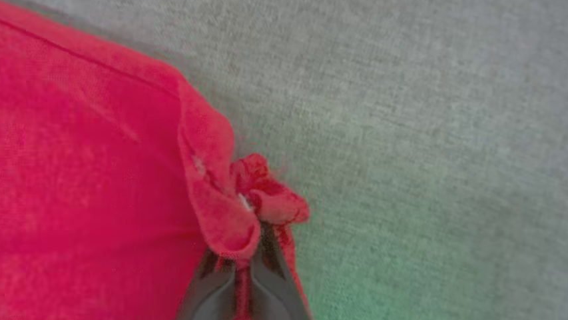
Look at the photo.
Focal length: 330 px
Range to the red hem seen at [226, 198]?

Approx. 8.7 centimetres.

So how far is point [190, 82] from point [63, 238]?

Approx. 6.1 centimetres.

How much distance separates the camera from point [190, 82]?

Approx. 10.2 centimetres.

